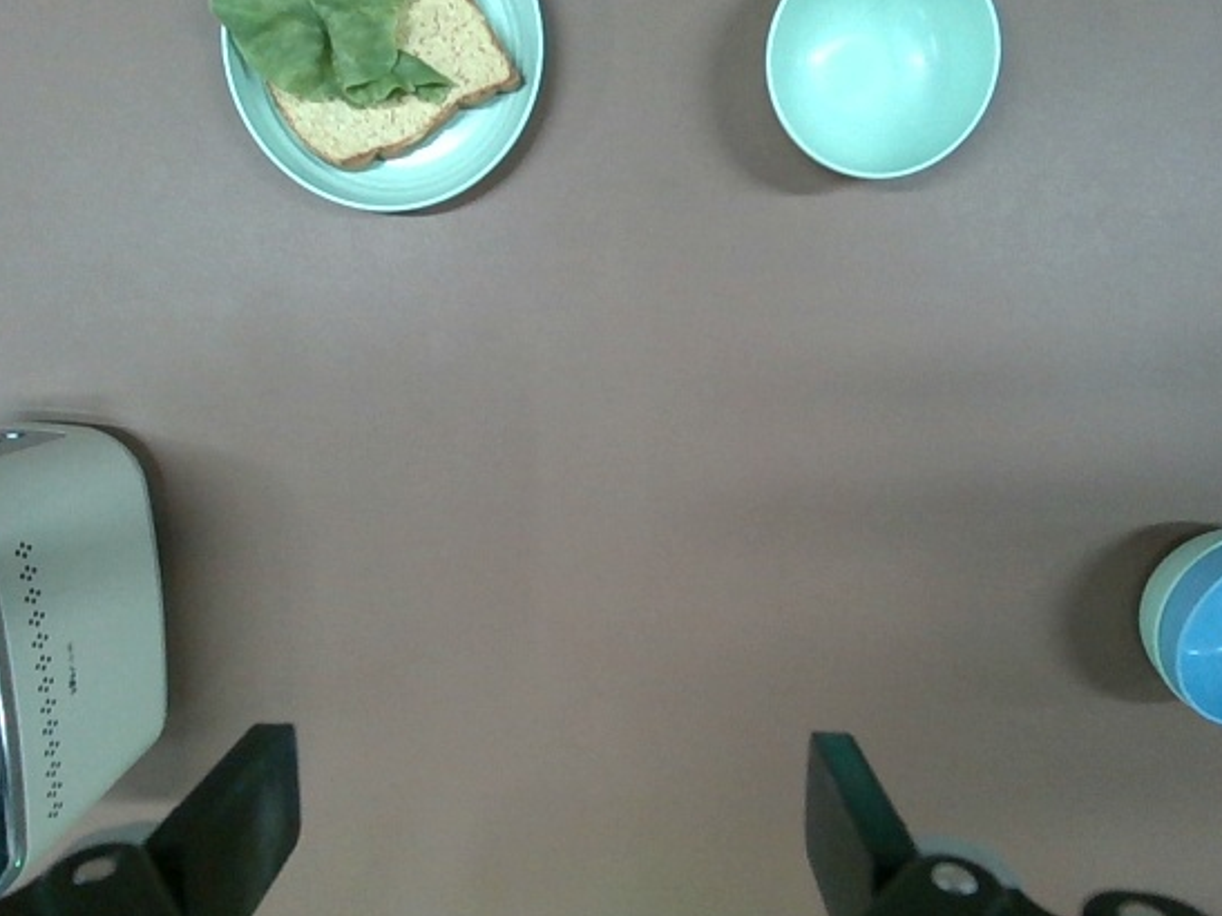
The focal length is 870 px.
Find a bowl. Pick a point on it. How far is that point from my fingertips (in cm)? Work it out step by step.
Where the fingertips would meet: pixel (553, 779), depth ≈ 16.4 cm
Bowl: pixel (885, 45), depth ≈ 53.7 cm
Forward = object depth - fingertip depth = 53.7 - 16.4 = 37.3 cm
Right of the fingertips ≈ 18.4 cm
Down from the fingertips ≈ -31.6 cm
Straight-line distance = √(forward² + right² + down²) = √(37.3² + 18.4² + (-31.6)²) = 52.2 cm
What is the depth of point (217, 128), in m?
0.562
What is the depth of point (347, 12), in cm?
50.8
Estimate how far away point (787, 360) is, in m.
0.584
